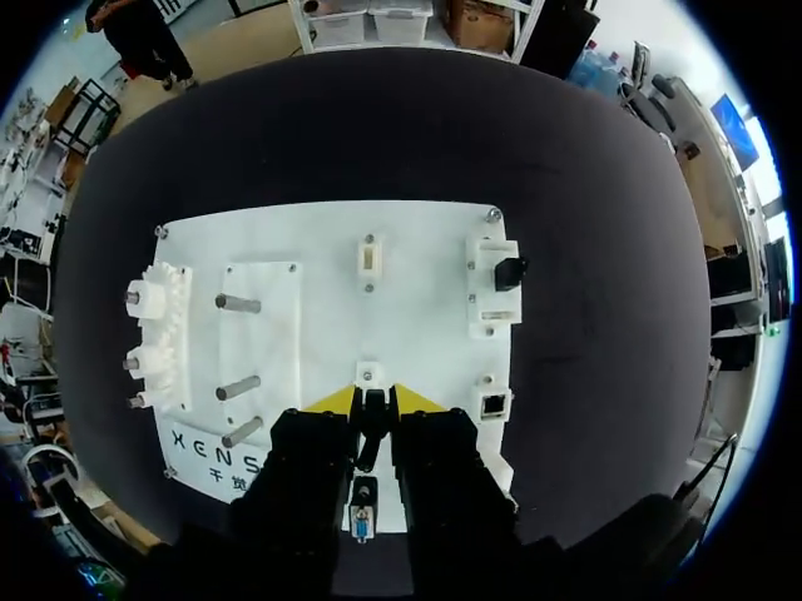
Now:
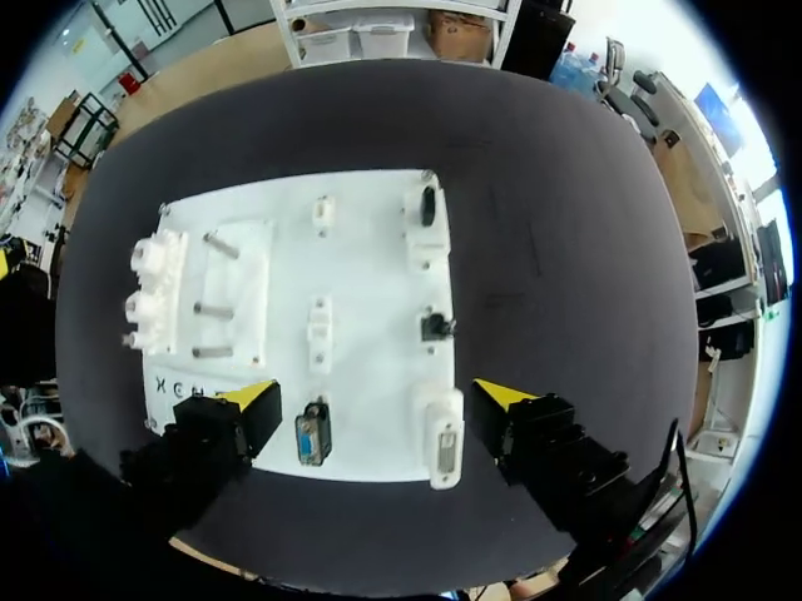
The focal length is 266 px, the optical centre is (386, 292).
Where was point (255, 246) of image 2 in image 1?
[280, 296]
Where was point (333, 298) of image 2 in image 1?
[385, 370]
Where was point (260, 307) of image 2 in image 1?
[293, 375]
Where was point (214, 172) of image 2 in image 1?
[220, 186]
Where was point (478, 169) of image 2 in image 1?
[540, 206]
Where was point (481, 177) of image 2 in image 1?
[544, 216]
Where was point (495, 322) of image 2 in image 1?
[547, 384]
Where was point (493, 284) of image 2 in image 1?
[549, 345]
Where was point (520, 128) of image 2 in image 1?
[577, 153]
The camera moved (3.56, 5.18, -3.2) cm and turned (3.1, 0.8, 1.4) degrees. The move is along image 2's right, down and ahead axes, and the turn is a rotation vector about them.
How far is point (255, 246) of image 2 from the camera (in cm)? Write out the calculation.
In image 1: (280, 296)
Lens distortion: too large to triangulate
Depth ≈ 19.4 cm
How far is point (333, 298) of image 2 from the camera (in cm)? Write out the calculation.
In image 1: (385, 370)
Lens distortion: small
With the camera's turn undone = (385, 370) rotated by (-3.1, -0.8, -1.4) degrees = (383, 386)
Parallax in y = 386 - 298 = 88 px
Pixels from centre = 386 - 292 = 94 px
Depth = (focal length * move down - pixels from centre * move ahead) / parallax = (266 * 5.18 - 94 * (-3.2)) / 88 = (1377.88 - (-300.8)) / 88 = 1678.68 / 88 = 19.1 cm
